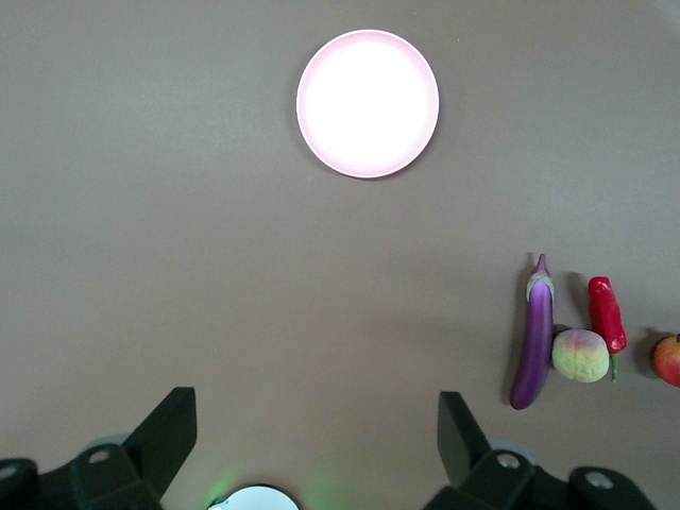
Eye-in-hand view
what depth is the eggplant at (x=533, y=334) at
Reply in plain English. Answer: The picture puts the eggplant at (x=533, y=334) at a depth of 0.618 m.
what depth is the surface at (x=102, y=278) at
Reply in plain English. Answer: In this image, the depth of the surface at (x=102, y=278) is roughly 0.645 m.
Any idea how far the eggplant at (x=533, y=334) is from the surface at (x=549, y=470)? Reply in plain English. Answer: Between the eggplant at (x=533, y=334) and the surface at (x=549, y=470), the distance is 0.263 m.
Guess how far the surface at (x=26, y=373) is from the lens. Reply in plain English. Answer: From the lens, the surface at (x=26, y=373) is about 0.674 m away.
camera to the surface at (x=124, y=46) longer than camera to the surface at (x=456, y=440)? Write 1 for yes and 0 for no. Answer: 1
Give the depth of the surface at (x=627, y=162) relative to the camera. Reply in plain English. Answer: The estimated depth of the surface at (x=627, y=162) from the camera is 0.603 m.
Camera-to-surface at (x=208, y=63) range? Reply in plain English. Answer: From where the picture was taken, the surface at (x=208, y=63) is about 0.587 m away.
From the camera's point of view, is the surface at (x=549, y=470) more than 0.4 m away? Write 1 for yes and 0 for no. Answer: 1
